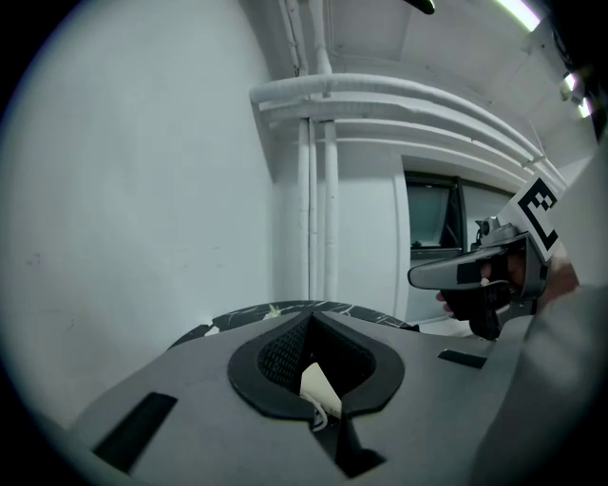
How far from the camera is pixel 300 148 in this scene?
0.937m

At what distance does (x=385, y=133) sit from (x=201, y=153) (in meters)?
1.412

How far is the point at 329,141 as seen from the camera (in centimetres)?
91.3

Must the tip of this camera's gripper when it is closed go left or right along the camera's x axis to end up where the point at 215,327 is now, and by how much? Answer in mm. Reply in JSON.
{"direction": "left", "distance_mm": 333}

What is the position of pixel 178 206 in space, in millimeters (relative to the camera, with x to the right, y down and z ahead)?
(-420, -117, 369)

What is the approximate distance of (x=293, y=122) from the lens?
96.6 cm

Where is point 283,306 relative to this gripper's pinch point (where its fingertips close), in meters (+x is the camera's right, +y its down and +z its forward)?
(-0.122, 0.258, 0.552)

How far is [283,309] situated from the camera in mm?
623

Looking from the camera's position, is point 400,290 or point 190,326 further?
point 400,290

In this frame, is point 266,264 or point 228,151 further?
point 266,264

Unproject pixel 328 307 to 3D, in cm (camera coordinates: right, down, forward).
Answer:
(10.1, 31.0, 65.0)

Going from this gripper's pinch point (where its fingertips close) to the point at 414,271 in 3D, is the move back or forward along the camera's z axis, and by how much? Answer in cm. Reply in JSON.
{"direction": "forward", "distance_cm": 3.7}

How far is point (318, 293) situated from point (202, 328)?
0.701m

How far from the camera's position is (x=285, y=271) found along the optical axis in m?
1.129

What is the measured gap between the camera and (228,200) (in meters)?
0.631

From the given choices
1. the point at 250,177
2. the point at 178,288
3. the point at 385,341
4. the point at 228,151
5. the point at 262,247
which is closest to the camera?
the point at 385,341

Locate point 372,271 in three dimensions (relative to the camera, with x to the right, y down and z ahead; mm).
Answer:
(515, 224, 1057)

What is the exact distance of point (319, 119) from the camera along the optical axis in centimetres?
87.6

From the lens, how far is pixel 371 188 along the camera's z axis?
1.058 meters

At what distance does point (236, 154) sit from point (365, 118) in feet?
3.069

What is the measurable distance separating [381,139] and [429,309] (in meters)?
1.873

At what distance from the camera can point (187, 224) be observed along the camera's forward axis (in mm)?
414

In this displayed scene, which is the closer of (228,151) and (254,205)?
(228,151)

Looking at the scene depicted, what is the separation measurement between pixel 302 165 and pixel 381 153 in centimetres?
72.0

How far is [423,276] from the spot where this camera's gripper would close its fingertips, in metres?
0.128

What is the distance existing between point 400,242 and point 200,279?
1287 mm

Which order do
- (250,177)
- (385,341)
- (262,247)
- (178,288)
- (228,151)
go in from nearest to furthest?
(385,341) → (178,288) → (228,151) → (250,177) → (262,247)
